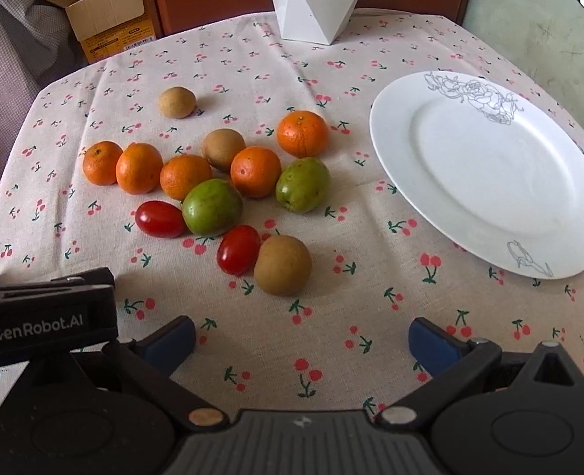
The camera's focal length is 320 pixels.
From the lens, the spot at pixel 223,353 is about 146 millimetres away.
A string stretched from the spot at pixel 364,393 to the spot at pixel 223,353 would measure 68 millimetres.
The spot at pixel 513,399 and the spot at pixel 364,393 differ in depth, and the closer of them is the spot at pixel 513,399.
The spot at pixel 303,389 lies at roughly 137 millimetres from the camera.
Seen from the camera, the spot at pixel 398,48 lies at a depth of 305 millimetres.
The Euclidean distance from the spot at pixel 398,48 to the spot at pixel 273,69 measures 150 millimetres.
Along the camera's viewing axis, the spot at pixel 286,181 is 172 millimetres out.
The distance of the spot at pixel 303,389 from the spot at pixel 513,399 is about 101 millimetres.
